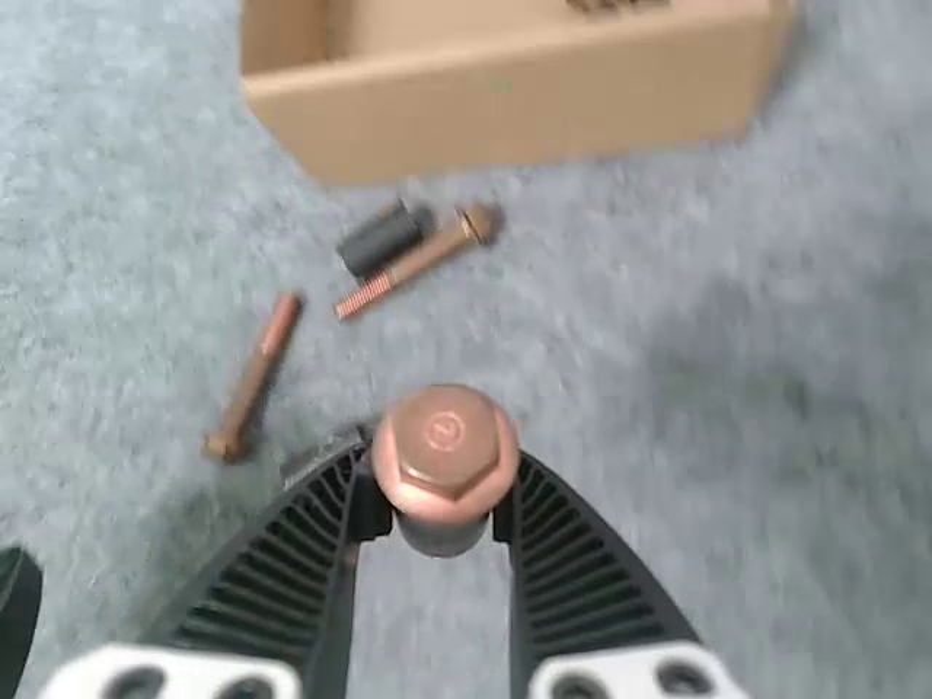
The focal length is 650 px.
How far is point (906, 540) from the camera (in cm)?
21.1
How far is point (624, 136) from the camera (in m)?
0.26
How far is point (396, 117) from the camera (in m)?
0.25
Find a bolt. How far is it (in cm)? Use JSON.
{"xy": [224, 444], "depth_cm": 25.8}
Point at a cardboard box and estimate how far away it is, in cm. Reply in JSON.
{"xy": [376, 91], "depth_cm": 23.6}
